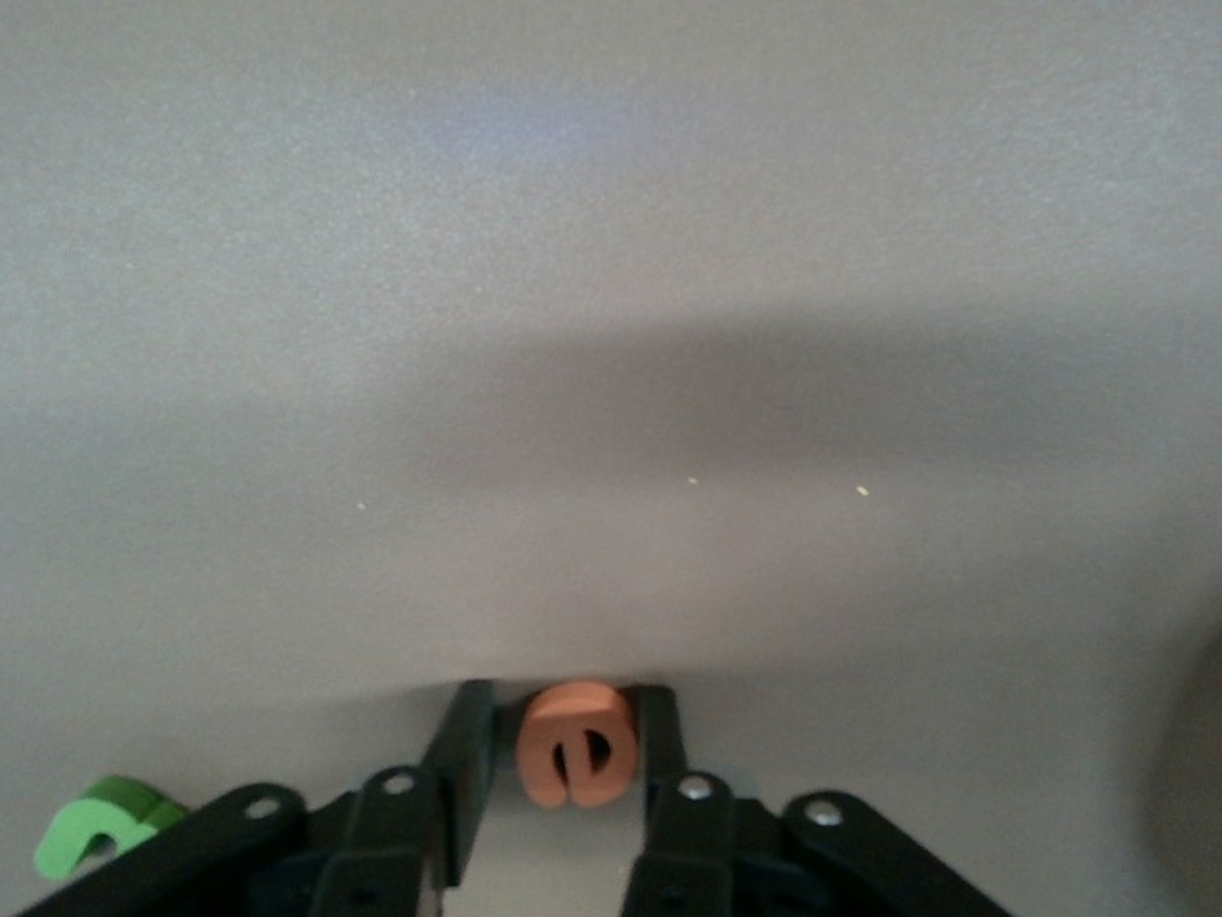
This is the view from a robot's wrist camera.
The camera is 5.6 inches above the table.
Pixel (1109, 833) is 0.0 inches above the table.
